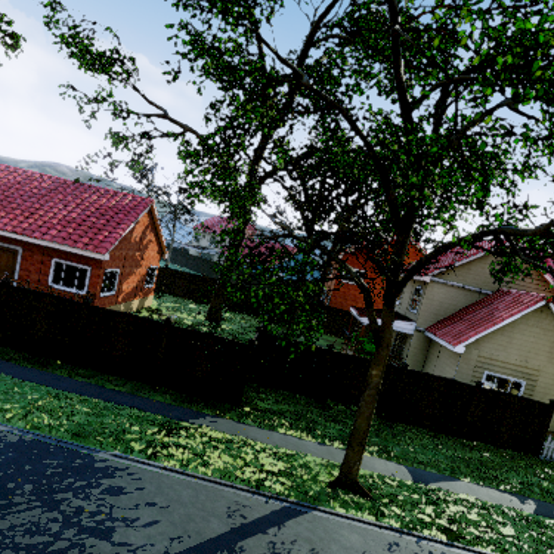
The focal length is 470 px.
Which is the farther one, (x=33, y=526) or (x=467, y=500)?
(x=467, y=500)

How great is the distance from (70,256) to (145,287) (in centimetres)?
806

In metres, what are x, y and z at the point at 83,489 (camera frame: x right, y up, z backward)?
(-4.24, -4.67, -9.82)

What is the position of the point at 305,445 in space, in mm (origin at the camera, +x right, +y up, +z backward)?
(883, -5522, -15031)

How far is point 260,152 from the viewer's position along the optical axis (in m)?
31.5

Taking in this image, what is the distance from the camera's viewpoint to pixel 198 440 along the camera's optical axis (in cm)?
1346

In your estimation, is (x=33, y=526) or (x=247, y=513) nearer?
(x=33, y=526)

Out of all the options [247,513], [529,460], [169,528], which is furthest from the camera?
[529,460]

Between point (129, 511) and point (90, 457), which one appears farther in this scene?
point (90, 457)

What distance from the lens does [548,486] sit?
16336mm

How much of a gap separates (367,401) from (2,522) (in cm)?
891

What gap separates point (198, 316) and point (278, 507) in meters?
22.9

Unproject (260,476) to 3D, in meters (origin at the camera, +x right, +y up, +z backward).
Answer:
(-0.46, -5.42, -12.36)

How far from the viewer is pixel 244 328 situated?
33358mm

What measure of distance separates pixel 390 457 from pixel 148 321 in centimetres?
959

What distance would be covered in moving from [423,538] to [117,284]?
19970mm

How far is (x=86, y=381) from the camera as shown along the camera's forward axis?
625 inches

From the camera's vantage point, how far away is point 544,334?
905 inches

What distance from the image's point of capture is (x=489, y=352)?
75.9ft

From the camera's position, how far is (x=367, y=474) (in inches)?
551

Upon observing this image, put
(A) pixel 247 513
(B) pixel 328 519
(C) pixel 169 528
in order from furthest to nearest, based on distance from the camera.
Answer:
(B) pixel 328 519 → (A) pixel 247 513 → (C) pixel 169 528

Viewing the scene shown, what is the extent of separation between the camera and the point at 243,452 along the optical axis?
1336 cm

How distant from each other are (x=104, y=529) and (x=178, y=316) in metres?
22.3
